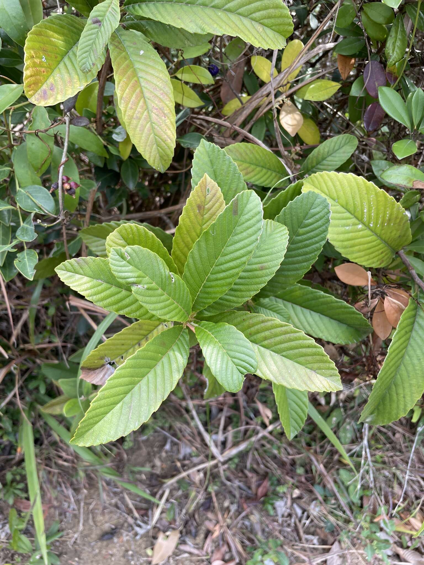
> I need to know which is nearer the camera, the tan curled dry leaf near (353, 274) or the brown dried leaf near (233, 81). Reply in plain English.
The tan curled dry leaf is in front.
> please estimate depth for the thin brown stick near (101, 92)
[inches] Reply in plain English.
16.0 inches or so.
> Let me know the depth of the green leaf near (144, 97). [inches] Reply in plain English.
13.4 inches or so.
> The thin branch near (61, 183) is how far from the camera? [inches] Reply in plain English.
Its depth is about 15.9 inches.
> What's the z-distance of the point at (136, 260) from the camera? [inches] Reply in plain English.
Somewhere near 11.2 inches.
